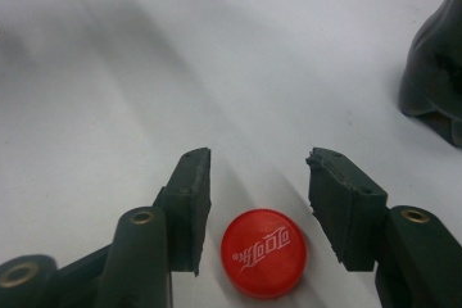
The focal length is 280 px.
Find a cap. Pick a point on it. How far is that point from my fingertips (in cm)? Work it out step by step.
Where the fingertips would meet: pixel (257, 169), depth ~ 11.2 cm
Cap: pixel (263, 253), depth ~ 9.3 cm
Forward = object depth - fingertip depth = 9.3 - 11.2 = -1.9 cm
Right of the fingertips ~ 0.1 cm
Down from the fingertips ~ 2.7 cm
Straight-line distance = sqrt(forward**2 + right**2 + down**2) = sqrt((-1.9)**2 + 0.1**2 + 2.7**2) = 3.3 cm
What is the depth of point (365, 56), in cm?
15.3
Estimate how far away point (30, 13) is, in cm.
19.4
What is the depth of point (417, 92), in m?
0.119
